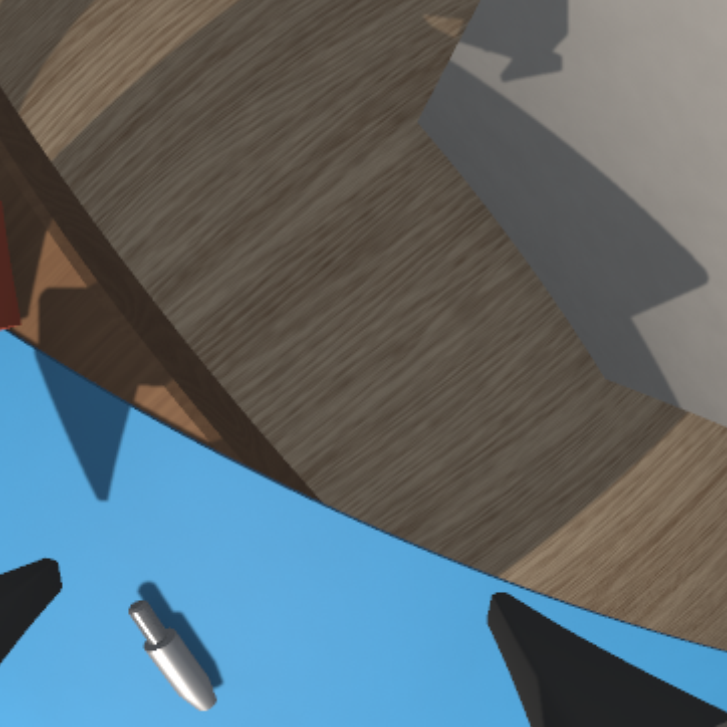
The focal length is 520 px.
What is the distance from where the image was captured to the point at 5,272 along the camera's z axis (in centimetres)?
9.2

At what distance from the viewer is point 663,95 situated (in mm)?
335

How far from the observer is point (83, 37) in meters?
0.817

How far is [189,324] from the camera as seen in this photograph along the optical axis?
0.927m

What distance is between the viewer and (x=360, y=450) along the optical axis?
98.1 centimetres

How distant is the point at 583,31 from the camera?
357 mm

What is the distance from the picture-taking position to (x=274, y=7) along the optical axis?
83.6cm

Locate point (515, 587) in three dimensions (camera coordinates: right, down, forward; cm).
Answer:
(3.7, 5.3, 11.3)

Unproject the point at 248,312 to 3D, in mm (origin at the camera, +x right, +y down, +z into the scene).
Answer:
(-210, -93, 929)

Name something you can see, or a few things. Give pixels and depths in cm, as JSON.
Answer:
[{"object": "plug", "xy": [173, 657], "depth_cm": 10.3}]

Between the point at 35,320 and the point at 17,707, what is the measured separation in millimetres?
129

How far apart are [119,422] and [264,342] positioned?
33.41 inches

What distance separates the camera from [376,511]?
1003mm

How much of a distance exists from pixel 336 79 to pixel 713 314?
2.465 feet
